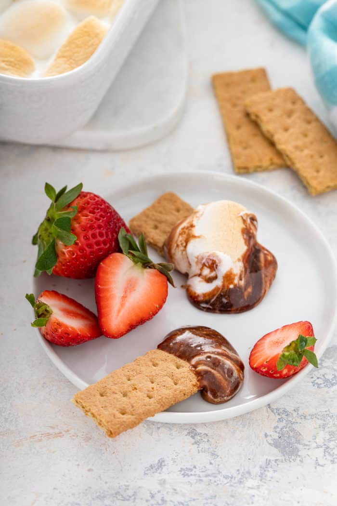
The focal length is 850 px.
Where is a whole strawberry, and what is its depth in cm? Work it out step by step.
Position in the image: (76, 233)
Opposite edges: (55, 273), (96, 194)
Size in pixels = √((96 − 55)² + (273 − 194)²) = 89 px
Actual size ≈ 4.8 cm
Distance from the camera = focal length × actual size ÷ size in pixels = 850 × 4.8 ÷ 89 = 45.8 cm
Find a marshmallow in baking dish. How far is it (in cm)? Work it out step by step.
Position in the image: (78, 46)
Opposite edges: (49, 76), (100, 22)
Size in pixels = √((100 − 49)² + (76 − 22)²) = 74 px
Actual size ≈ 4.3 cm
Distance from the camera = focal length × actual size ÷ size in pixels = 850 × 4.3 ÷ 74 = 49.4 cm
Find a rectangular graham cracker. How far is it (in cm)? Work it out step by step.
Position in the image: (136, 391)
Opposite edges: (84, 413), (190, 368)
Size in pixels = √((190 − 84)² + (413 − 368)²) = 115 px
Actual size ≈ 5.7 cm
Distance from the camera = focal length × actual size ÷ size in pixels = 850 × 5.7 ÷ 115 = 42.1 cm
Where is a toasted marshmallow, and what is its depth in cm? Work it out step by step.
Position in the image: (222, 258)
Opposite edges: (195, 209), (250, 309)
Size in pixels = √((250 − 195)² + (309 − 209)²) = 114 px
Actual size ≈ 6.3 cm
Distance from the camera = focal length × actual size ÷ size in pixels = 850 × 6.3 ÷ 114 = 47.0 cm
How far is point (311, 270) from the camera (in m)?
0.493
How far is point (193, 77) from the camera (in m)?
0.626
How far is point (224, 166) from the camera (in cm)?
56.6
